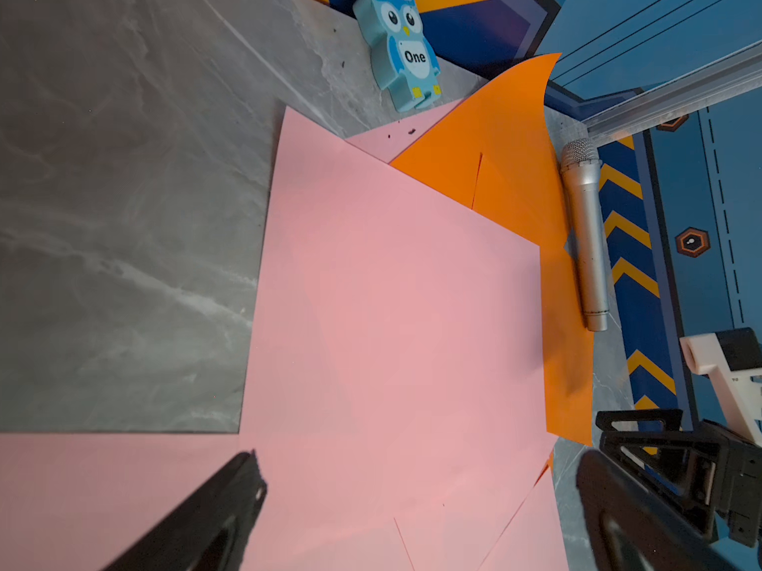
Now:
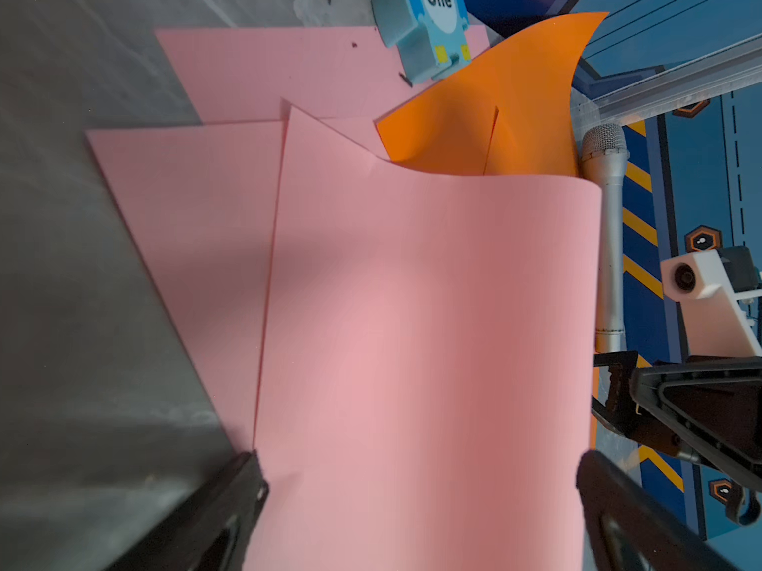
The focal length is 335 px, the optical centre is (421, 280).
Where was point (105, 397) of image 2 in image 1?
[225, 266]
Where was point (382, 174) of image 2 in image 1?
[376, 169]
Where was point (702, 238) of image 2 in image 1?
[691, 239]
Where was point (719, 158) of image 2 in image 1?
[701, 166]
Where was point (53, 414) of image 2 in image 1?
[205, 268]
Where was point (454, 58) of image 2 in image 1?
[427, 94]
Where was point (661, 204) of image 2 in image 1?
[652, 210]
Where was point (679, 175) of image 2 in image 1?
[666, 183]
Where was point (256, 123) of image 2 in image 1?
[299, 137]
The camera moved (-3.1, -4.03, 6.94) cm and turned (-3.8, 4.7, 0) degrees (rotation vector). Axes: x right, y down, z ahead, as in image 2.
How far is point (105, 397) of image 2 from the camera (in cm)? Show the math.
Same point in image 1: (225, 266)
Lens distortion: small
Without the rotation = (225, 266) rotated by (3.8, -4.7, 0) degrees = (185, 242)
Shift in y = 242 - 397 = -155 px
Pixels from centre = 242 - 280 = -38 px
Depth = (focal length × move down - pixels from centre × move ahead) / shift = (335 × (-4.03) - (-38) × 6.94) / (-155) = (-1350.05 - (-263.72)) / (-155) = -1086.33 / (-155) = 7.0 cm
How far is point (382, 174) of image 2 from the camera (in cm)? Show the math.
Same point in image 1: (376, 169)
Lens distortion: small
Without the rotation = (376, 169) rotated by (3.8, -4.7, 0) degrees = (346, 142)
Shift in x = 346 - 382 = -36 px
Pixels from centre = 346 - 421 = -75 px
Depth = (focal length × move right - pixels from centre × move ahead) / shift = (335 × (-3.1) - (-75) × 6.94) / (-36) = (-1038.5 - (-520.5)) / (-36) = -518 / (-36) = 14.4 cm
